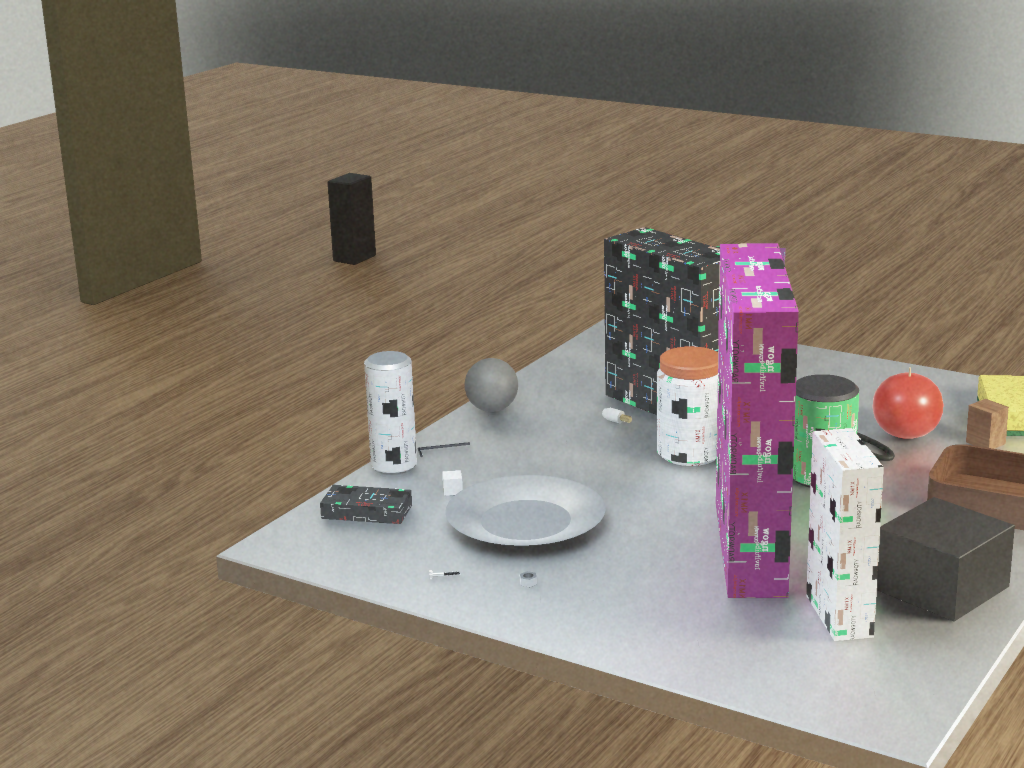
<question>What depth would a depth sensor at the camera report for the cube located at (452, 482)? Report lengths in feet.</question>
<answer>6.2</answer>
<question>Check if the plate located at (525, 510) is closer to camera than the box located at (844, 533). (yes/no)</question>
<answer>No</answer>
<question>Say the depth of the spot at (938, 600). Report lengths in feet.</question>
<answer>5.3</answer>
